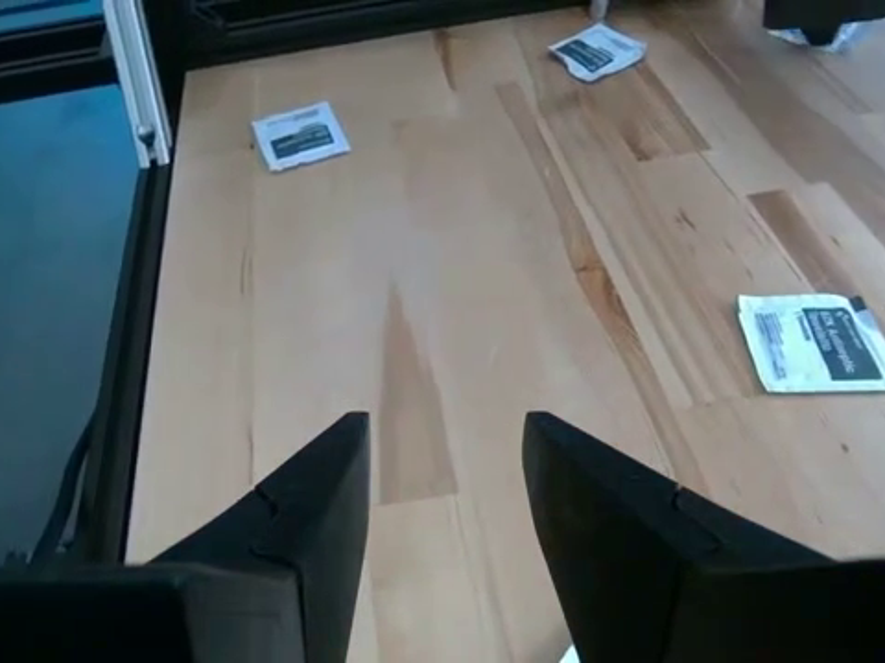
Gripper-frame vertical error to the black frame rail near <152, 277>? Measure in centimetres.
down 2.8 cm

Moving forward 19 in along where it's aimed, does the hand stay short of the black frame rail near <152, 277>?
no

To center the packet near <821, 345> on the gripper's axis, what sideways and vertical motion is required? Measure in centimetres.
right 17.1 cm; down 3.9 cm

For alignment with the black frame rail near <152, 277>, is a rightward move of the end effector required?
no

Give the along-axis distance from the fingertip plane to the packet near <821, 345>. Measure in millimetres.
141 mm

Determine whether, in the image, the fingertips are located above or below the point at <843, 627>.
above

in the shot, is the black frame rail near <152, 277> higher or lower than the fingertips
higher

